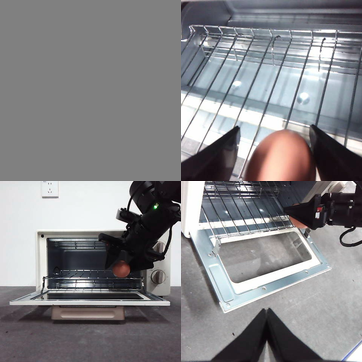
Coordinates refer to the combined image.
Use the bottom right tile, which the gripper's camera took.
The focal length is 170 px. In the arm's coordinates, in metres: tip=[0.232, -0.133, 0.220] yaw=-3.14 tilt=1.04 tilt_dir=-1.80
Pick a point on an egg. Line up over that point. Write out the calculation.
Egg: pixel (296, 221)
Where the gripper would land: (221, 360)
Error right in the picture: about 0.111 m
Error up in the picture: about 0.280 m
Picture right, in the arm's axes = (cos(yaw), sin(yaw)) = (cos(-3.14), sin(-3.14)) = (-1.000, -0.002)
Picture up, in the arm's axes = (-sin(yaw), cos(yaw)) = (0.002, -1.000)
Move = error right * picture right + error up * picture up = 0.111 * (-1.000, -0.002) + 0.280 * (0.002, -1.000) = (-0.110, -0.280) m
Target = tip + move = (0.232, -0.133) + (-0.110, -0.280) = (0.122, -0.413) m
Distance to move = sqrt((-0.110)^2 + (-0.280)^2) = 0.301 m
Lined up before moving (within 0.02 m)? 0.301 >= 0.02, so no
